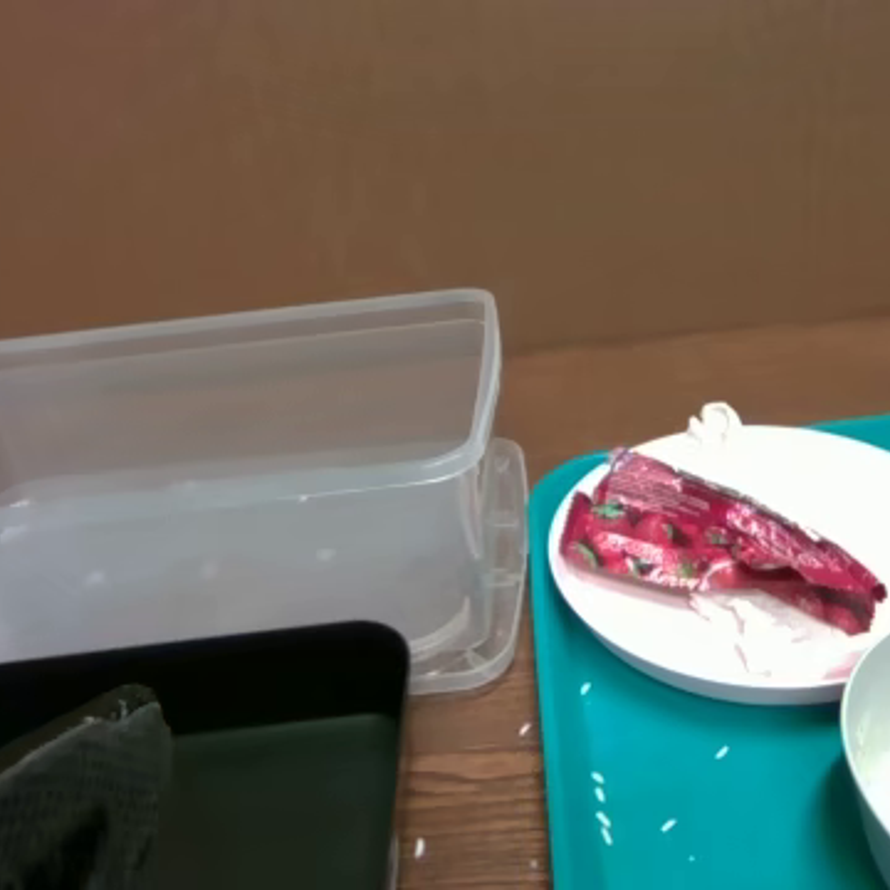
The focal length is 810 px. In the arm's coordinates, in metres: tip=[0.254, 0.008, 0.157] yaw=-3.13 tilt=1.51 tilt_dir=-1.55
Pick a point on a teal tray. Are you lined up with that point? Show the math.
Teal tray: pixel (760, 802)
Spot straight below the gripper: below the image
Gap right in the image ≈ 0.054 m
Gap up in the image ≈ 0.106 m
Image right, in the arm's axes = (cos(yaw), sin(yaw)) = (cos(-3.13), sin(-3.13)) = (-1.000, -0.012)
Image up, in the arm's axes = (-sin(yaw), cos(yaw)) = (0.012, -1.000)
Move = gap right * image right + gap up * image up = 0.054 * (-1.000, -0.012) + 0.106 * (0.012, -1.000) = (-0.053, -0.107) m
Target = tip + move = (0.254, 0.008) + (-0.053, -0.107) = (0.201, -0.099) m
Length of the move = sqrt((-0.053)^2 + (-0.107)^2) = 0.119 m
Lined up (within 0.02 m)? 0.119 >= 0.02, so no
